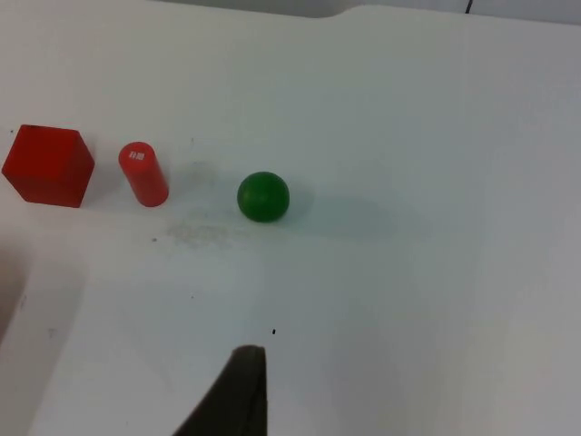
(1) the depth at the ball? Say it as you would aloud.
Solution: forty-six centimetres
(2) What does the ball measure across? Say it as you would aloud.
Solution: four centimetres
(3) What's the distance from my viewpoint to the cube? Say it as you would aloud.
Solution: forty-five centimetres
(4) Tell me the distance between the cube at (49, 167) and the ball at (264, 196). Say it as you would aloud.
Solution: eighteen centimetres
